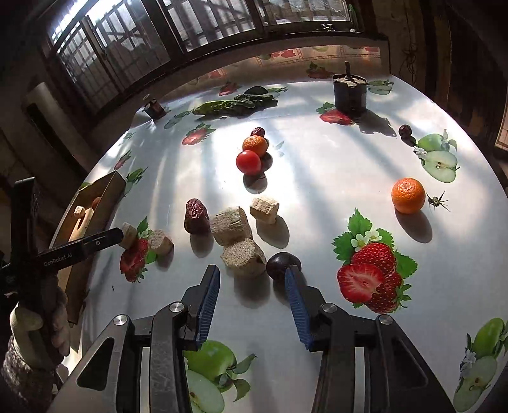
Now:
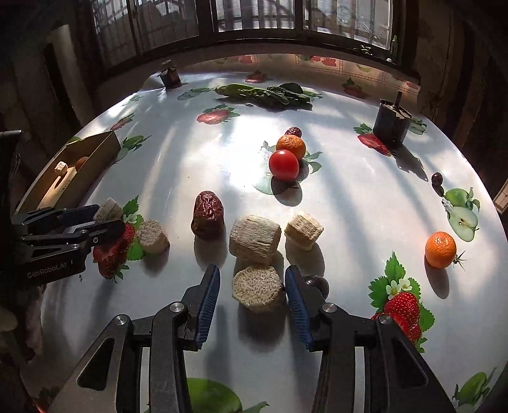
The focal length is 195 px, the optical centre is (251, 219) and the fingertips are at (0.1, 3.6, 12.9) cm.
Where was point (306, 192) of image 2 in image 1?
[270, 179]
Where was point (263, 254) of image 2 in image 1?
[234, 232]
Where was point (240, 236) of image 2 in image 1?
[217, 225]
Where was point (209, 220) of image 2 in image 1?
[193, 218]
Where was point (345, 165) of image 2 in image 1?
[307, 146]
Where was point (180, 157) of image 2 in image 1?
[173, 178]
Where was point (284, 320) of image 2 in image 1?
[268, 286]
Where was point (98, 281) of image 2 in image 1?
[127, 286]
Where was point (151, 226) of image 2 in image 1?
[157, 234]
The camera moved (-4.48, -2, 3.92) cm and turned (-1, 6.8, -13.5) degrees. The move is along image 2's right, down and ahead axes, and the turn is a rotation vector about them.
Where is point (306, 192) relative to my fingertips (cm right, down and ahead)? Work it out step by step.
Match in image 1: (270, 179)
Lens distortion: small
Without the rotation = (270, 179) rotated by (1, -6.8, 13.5) degrees = (256, 179)
Parallax in x = 256 - 306 = -50 px
Pixels from centre = 256 - 251 = 5 px
Depth = (focal length * move right - pixels from centre * move ahead) / parallax = (195 * (-4.48) - 5 * 3.92) / (-50) = (-873.6 - 19.6) / (-50) = -893.2 / (-50) = 17.9 cm
Right of the camera ≈ 5.3 cm
Down from the camera ≈ -2.6 cm
Offset = (right, down, depth) - fingertips = (5.3, -2.6, 17.9) - (0.1, 3.6, 12.9) = (5.2, -6.2, 5.0) cm
Between the fingers? no
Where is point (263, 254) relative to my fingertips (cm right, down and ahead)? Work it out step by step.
Match in image 1: (234, 232)
Lens distortion: small
Without the rotation = (234, 232) rotated by (1, -6.8, 13.5) degrees = (208, 222)
Parallax in x = 208 - 263 = -55 px
Pixels from centre = 208 - 251 = -43 px
Depth = (focal length * move right - pixels from centre * move ahead) / parallax = (195 * (-4.48) - (-43) * 3.92) / (-55) = (-873.6 - (-168.56)) / (-55) = -705.04 / (-55) = 12.8 cm
Right of the camera = (x - centre x) * depth / focal length = (263 - 251) * 12.8 / 195 = 0.8 cm
Down from the camera = (y - centre y) * depth / focal length = (254 - 219) * 12.8 / 195 = 2.3 cm
Offset = (right, down, depth) - fingertips = (0.8, 2.3, 12.8) - (0.1, 3.6, 12.9) = (0.7, -1.3, -0.1) cm
Between the fingers? maybe
